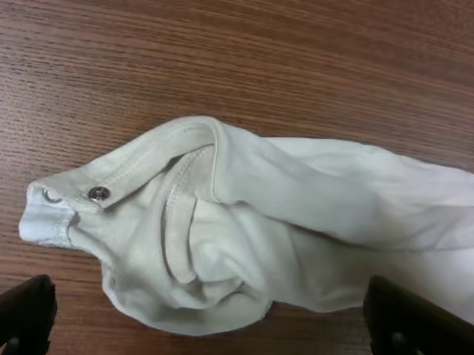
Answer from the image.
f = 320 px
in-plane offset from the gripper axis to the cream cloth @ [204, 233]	0.4 centimeters to the left; 2.4 centimeters down
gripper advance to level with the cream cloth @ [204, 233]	6.3 centimeters
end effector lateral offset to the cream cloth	0.4 centimeters to the left
